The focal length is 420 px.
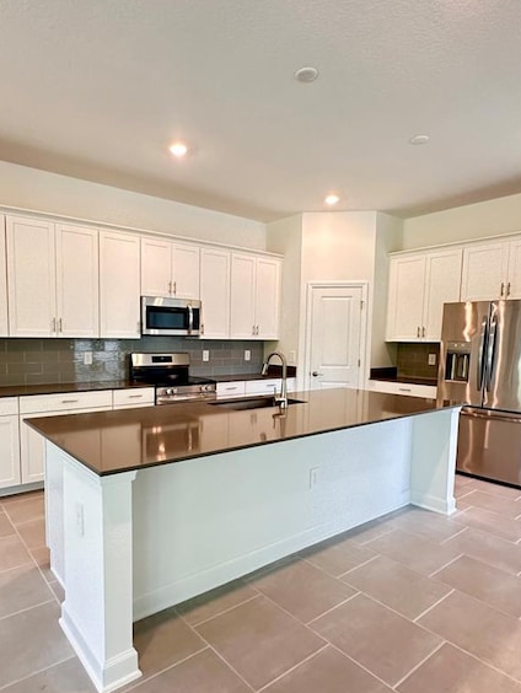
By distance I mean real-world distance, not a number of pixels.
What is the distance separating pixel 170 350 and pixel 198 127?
2.44 m

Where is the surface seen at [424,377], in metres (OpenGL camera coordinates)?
(2.05, -0.43, -5.57)

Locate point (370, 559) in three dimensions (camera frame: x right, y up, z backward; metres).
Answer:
(0.67, -1.33, -2.58)

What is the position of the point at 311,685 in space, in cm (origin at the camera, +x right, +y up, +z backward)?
(20, -135, -159)

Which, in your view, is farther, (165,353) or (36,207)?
(165,353)

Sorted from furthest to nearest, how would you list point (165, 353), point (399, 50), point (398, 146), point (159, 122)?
point (165, 353), point (398, 146), point (159, 122), point (399, 50)

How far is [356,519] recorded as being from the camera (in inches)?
119

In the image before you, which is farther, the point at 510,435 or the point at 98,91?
the point at 510,435

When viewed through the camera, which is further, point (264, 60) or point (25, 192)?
point (25, 192)

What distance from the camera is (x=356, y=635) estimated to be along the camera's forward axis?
1893mm

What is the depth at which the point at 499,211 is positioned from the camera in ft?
16.5

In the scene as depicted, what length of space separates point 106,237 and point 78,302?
28.1 inches

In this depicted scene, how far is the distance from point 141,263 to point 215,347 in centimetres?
152

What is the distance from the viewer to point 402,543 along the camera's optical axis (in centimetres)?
282

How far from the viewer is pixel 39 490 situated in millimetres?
3387

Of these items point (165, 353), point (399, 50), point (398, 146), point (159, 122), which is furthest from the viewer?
point (165, 353)

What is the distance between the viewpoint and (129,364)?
4433 millimetres

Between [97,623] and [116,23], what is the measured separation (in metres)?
2.75

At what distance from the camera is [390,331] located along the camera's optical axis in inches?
217

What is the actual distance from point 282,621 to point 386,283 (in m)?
4.38

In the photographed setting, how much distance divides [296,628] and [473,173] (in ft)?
13.8

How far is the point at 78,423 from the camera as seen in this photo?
2.08 m

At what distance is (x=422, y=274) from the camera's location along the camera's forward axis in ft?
17.2
